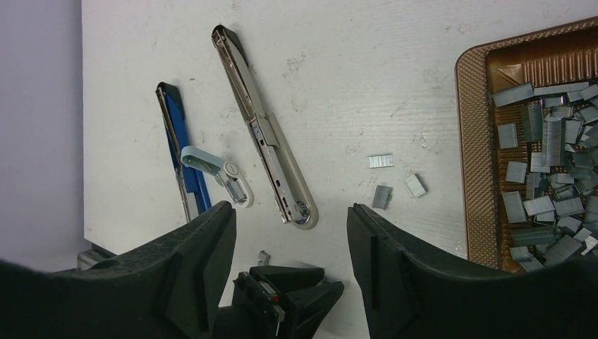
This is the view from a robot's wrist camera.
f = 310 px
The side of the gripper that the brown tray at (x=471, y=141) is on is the right.
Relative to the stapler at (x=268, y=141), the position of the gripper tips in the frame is lower.
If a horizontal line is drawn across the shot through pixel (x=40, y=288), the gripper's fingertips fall above it.
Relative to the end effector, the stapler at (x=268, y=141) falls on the left.
